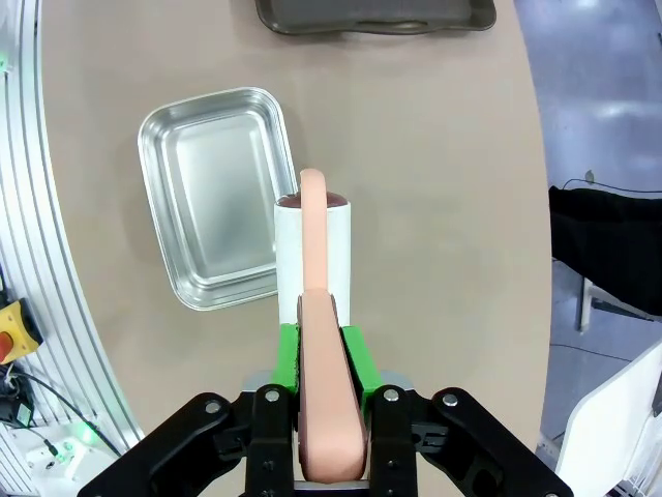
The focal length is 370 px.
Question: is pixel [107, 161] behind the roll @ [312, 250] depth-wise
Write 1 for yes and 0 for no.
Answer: 1

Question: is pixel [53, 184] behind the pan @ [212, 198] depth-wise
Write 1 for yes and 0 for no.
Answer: 1

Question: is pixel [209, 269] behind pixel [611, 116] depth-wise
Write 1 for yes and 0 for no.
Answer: 0

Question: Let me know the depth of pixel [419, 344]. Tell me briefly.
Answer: 0.448 metres.

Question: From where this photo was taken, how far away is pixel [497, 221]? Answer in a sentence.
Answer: It's about 0.442 metres away.

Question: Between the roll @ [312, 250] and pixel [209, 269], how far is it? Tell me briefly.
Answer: Just about 0.231 metres.

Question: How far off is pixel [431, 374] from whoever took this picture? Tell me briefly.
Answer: Around 0.463 metres.

